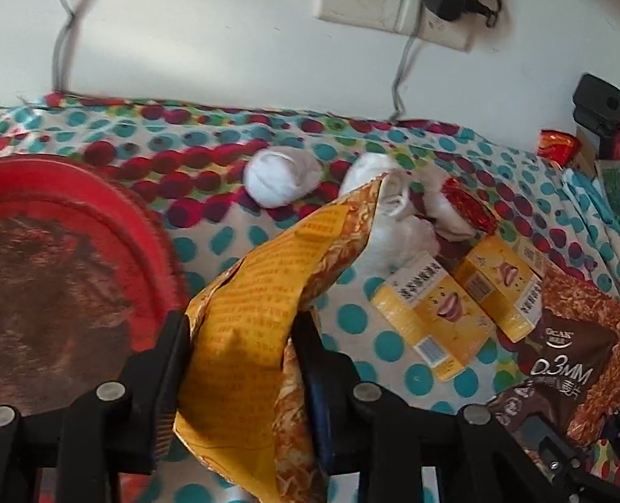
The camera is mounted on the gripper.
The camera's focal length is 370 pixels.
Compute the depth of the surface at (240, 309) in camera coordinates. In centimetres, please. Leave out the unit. 10.1
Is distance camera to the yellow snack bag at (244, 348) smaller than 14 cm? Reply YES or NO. YES
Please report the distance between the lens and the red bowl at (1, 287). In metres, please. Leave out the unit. 0.215
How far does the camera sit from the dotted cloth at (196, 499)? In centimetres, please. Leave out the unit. 17.7
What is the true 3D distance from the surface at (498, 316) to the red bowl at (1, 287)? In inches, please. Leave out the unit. 15.9
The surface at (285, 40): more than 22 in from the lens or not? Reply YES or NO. NO
